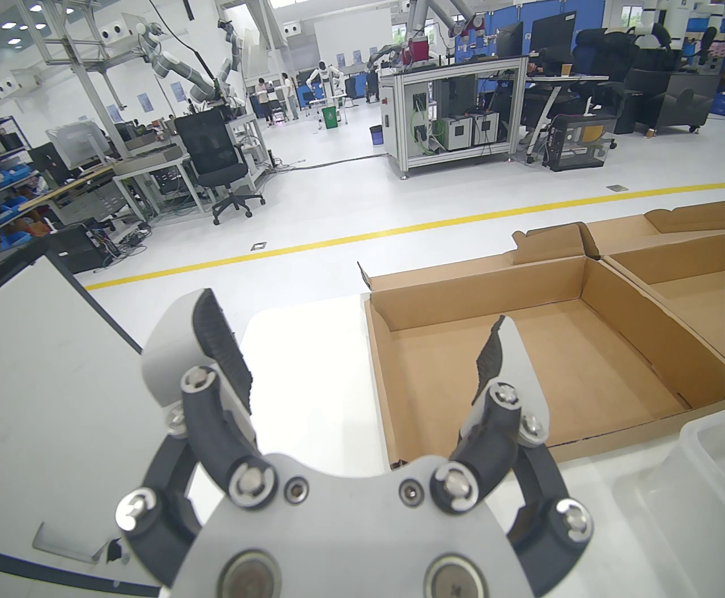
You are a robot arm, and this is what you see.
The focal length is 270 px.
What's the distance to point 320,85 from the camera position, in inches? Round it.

217 in

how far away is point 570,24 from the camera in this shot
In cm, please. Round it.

194 cm

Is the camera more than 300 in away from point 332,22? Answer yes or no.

no

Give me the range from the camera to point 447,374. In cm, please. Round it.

34 cm

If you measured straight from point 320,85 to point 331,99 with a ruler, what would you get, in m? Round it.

0.36 m

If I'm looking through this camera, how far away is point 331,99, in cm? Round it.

560 cm

